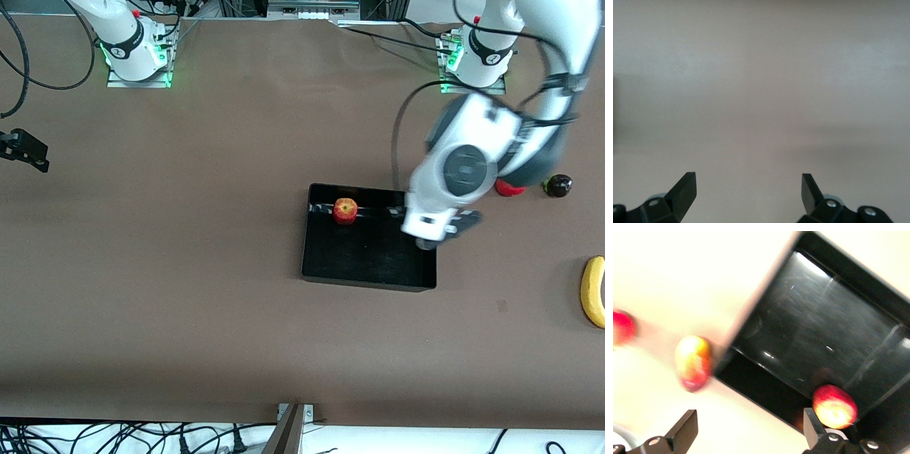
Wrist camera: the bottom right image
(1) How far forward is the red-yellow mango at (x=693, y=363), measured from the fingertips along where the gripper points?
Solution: 18.4 cm.
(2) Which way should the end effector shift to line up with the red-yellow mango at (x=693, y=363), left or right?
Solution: Left.
